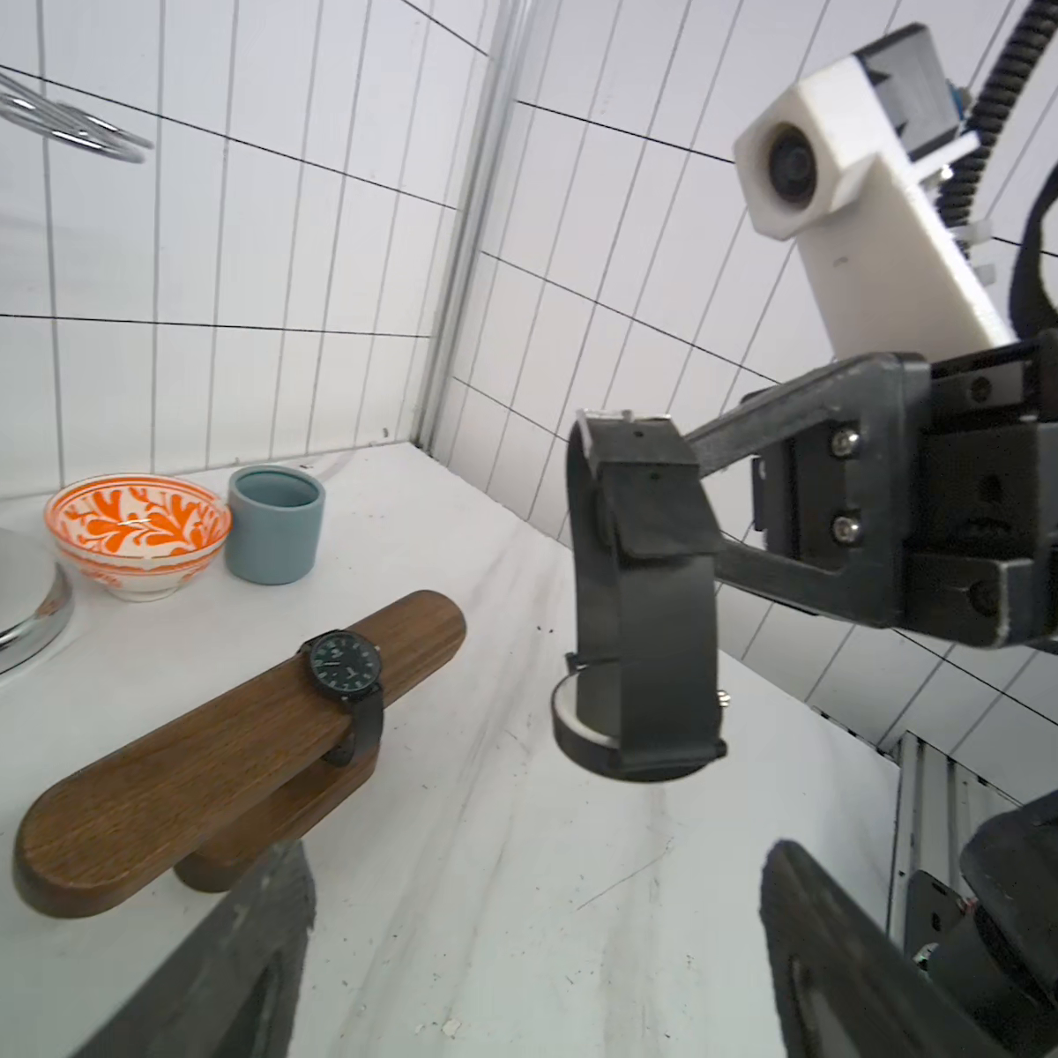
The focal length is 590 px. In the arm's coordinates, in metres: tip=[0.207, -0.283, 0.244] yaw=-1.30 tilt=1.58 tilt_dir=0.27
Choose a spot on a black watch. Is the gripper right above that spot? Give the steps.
Black watch: pixel (344, 659)
Spot straight below the gripper: below the image
Offset right in the image ~ -0.058 m
Offset up in the image ~ 0.204 m
Image right, in the arm's axes = (cos(yaw), sin(yaw)) = (cos(-1.30), sin(-1.30)) = (0.267, -0.964)
Image up, in the arm's axes = (-sin(yaw), cos(yaw)) = (0.964, 0.267)
Move = offset right * image right + offset up * image up = -0.058 * (0.267, -0.964) + 0.204 * (0.964, 0.267) = (0.181, 0.110) m
Goal = tip + move = (0.207, -0.283) + (0.181, 0.110) = (0.388, -0.173) m
Length of the move = sqrt(0.181**2 + 0.110**2) = 0.212 m
Lined up (within 0.02 m)? 0.212 >= 0.02, so no
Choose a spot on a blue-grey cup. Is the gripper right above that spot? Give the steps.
Blue-grey cup: pixel (267, 553)
Spot straight below the gripper: below the image
Offset right in the image ~ -0.154 m
Offset up in the image ~ 0.365 m
Image right, in the arm's axes = (cos(yaw), sin(yaw)) = (cos(-1.30), sin(-1.30)) = (0.267, -0.964)
Image up, in the arm's axes = (-sin(yaw), cos(yaw)) = (0.964, 0.267)
Move = offset right * image right + offset up * image up = -0.154 * (0.267, -0.964) + 0.365 * (0.964, 0.267) = (0.311, 0.246) m
Goal = tip + move = (0.207, -0.283) + (0.311, 0.246) = (0.518, -0.037) m
Length of the move = sqrt(0.311**2 + 0.246**2) = 0.397 m
Lined up (within 0.02 m)? 0.397 >= 0.02, so no
